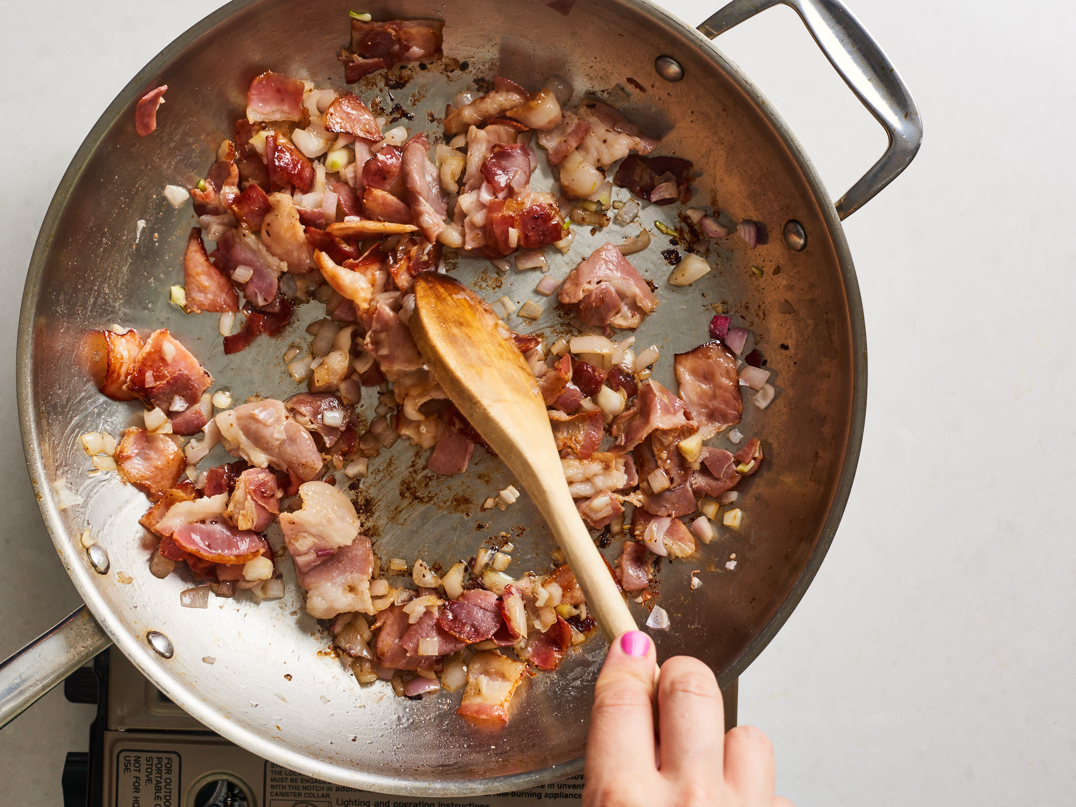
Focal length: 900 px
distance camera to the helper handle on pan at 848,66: 339 millimetres
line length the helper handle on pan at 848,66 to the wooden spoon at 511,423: 186 millimetres
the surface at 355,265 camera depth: 374 millimetres
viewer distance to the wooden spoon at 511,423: 348 millimetres
